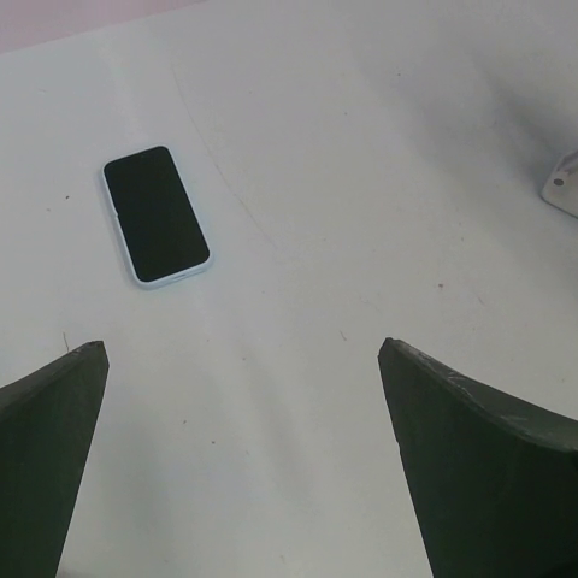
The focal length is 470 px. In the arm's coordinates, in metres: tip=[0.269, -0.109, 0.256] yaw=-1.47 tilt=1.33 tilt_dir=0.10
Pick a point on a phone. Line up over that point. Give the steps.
Phone: pixel (158, 225)
Spot straight below the gripper: (254, 449)
Error right in the picture ~ -0.088 m
Error up in the picture ~ 0.202 m
Picture right, in the arm's axes = (cos(yaw), sin(yaw)) = (cos(-1.47), sin(-1.47)) = (0.101, -0.995)
Picture up, in the arm's axes = (-sin(yaw), cos(yaw)) = (0.995, 0.101)
Move = error right * picture right + error up * picture up = -0.088 * (0.101, -0.995) + 0.202 * (0.995, 0.101) = (0.192, 0.108) m
New position = tip + move = (0.269, -0.109) + (0.192, 0.108) = (0.461, -0.001) m
Length of the move = sqrt(0.192**2 + 0.108**2) = 0.220 m
Lined up to begin with (within 0.02 m)? 0.220 >= 0.02, so no
